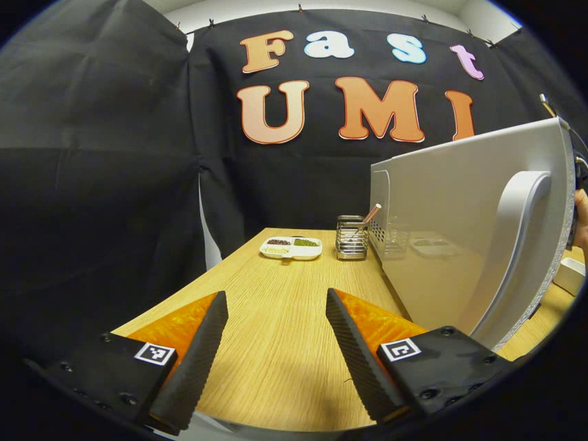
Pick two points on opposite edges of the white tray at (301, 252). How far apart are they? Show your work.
Physical size ≈ 16.5 cm
Opposite edges: (259, 248), (322, 248)
Apparent size = 322 - 259 = 63 px
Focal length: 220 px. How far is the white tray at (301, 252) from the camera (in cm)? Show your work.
Distance from the camera = focal length · physical size / apparent size = 220 · 16.5 / 63 = 57.6 cm
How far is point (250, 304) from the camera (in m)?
0.307
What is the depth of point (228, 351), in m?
0.190
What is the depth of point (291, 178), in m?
0.912
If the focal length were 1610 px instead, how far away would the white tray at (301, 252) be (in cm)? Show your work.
Distance from the camera = focal length · physical size / apparent size = 1610 · 16.5 / 63 = 421.7 cm
